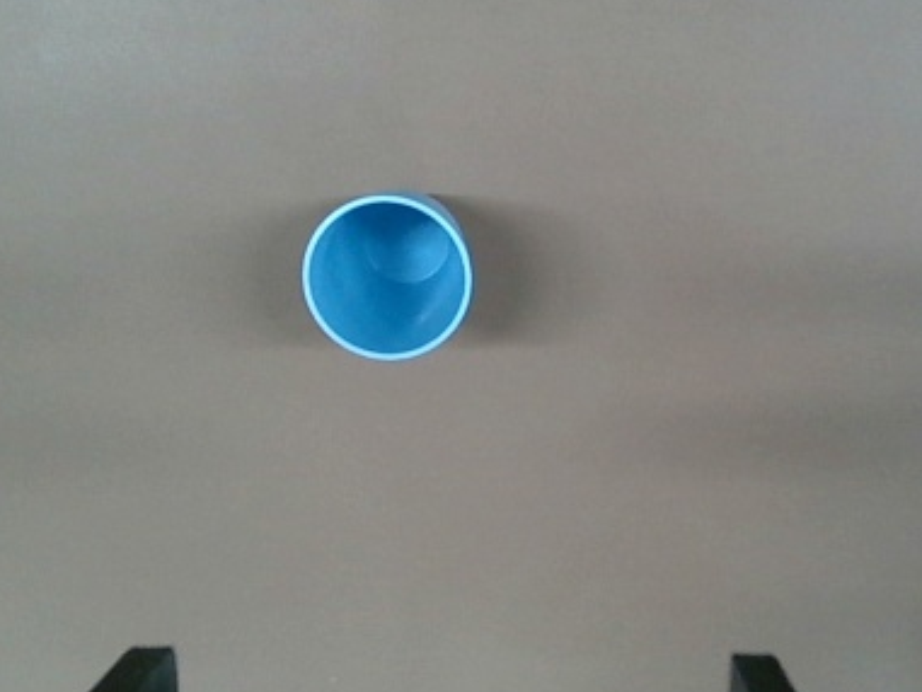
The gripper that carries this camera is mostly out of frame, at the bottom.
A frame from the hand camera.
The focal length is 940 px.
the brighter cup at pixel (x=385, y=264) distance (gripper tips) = 15.6 in
